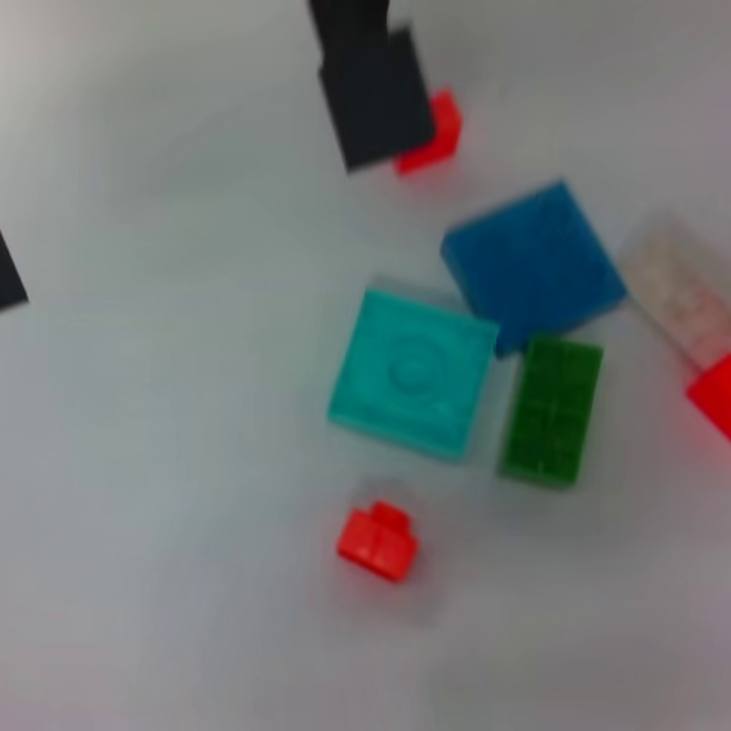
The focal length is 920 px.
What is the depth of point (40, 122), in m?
0.250
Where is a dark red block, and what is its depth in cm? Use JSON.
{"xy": [708, 392], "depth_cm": 20.7}
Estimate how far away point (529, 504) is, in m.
0.213
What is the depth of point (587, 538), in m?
0.210
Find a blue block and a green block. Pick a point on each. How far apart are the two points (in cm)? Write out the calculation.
Blue block: pixel (533, 270), depth ≈ 21.8 cm
Green block: pixel (556, 392), depth ≈ 20.8 cm
Offset across the image ≈ 2.9 cm
Depth offset = 21.8 - 20.8 = 1.0 cm
Distance = √(offset across the image² + depth offset²) = √(2.9² + 1.0²) = 3.1 cm
